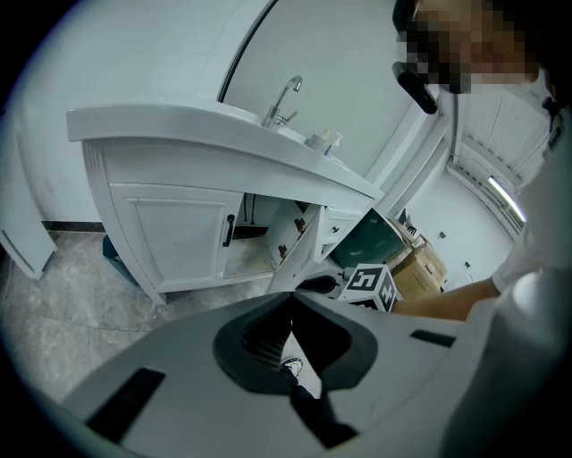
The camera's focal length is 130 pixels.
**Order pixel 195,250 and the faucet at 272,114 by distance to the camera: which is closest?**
Pixel 195,250.

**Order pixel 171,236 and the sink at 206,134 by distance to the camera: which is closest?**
The sink at 206,134.

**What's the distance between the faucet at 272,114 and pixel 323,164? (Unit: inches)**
Around 17.8 inches.

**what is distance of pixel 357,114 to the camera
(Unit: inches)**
It's roughly 32.9 inches from the lens.

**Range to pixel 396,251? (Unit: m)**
0.880 metres from the camera.

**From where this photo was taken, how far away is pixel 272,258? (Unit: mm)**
I'd estimate 754 millimetres.

